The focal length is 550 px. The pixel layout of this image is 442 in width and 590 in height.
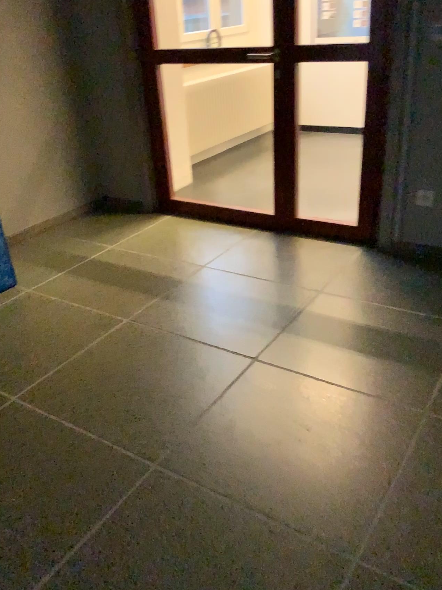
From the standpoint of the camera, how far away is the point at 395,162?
9.68ft

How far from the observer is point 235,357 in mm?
2357

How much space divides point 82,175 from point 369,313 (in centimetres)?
251

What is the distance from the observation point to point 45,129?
12.2ft

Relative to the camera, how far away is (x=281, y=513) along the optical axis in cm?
163

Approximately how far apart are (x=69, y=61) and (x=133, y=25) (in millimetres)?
566

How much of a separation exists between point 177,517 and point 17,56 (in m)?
3.03

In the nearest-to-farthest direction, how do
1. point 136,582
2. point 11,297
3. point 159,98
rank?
point 136,582 → point 11,297 → point 159,98

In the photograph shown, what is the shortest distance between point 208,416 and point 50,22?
9.60 feet

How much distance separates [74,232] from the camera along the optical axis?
384cm

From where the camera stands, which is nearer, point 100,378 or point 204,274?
point 100,378

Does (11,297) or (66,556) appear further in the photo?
(11,297)

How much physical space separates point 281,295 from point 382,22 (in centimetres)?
144

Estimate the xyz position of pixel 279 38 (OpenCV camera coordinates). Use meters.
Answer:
(0.33, -1.47, 3.13)

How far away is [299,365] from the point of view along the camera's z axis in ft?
7.46

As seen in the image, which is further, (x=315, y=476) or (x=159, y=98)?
(x=159, y=98)

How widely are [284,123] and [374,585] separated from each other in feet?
8.46

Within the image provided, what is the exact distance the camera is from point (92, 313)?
2.77 meters

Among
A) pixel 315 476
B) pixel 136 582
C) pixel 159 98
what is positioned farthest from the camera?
pixel 159 98

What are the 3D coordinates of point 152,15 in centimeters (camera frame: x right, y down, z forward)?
(-44, -181, 351)

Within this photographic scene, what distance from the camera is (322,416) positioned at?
199cm

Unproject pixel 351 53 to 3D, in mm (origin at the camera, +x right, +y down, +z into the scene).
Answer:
(730, -1346, 3061)

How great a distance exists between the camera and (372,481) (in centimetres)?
171
